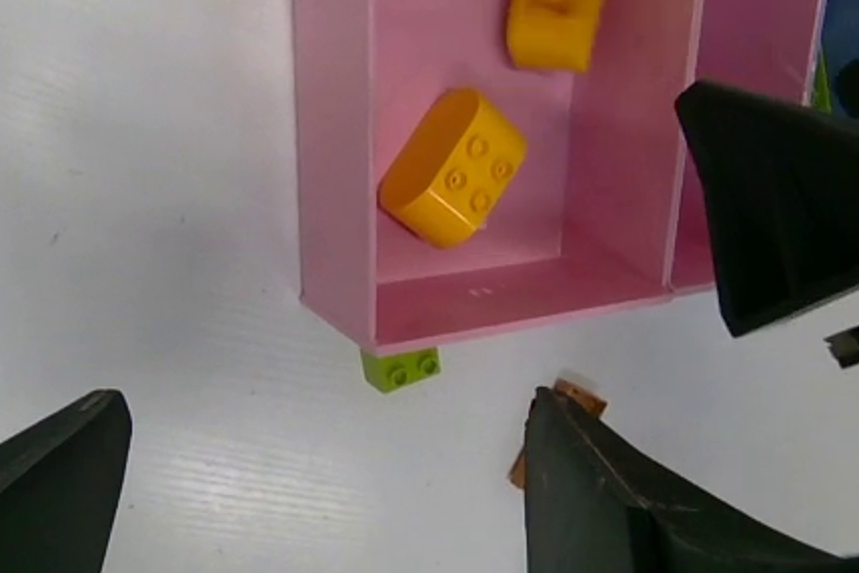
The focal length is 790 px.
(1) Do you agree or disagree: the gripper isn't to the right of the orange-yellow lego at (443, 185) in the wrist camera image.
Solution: Agree
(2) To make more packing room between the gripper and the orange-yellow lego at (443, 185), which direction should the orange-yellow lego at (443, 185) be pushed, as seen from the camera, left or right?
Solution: Right
